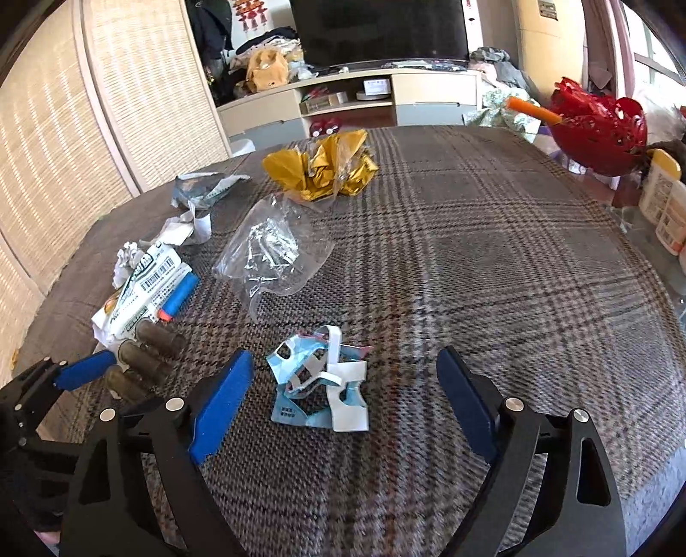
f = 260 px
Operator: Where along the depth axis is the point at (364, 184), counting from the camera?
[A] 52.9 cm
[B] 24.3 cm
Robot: B
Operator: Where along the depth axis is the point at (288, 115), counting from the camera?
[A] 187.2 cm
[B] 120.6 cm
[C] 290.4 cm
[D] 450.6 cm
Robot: B
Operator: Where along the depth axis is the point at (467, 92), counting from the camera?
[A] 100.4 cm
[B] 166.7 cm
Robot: A
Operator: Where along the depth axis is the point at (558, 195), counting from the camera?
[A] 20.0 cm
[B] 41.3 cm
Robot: A
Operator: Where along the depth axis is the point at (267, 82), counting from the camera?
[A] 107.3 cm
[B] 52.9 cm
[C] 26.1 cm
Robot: A
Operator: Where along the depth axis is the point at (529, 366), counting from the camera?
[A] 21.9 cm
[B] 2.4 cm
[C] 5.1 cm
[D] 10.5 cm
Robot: D
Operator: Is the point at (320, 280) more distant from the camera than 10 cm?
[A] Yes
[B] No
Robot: A
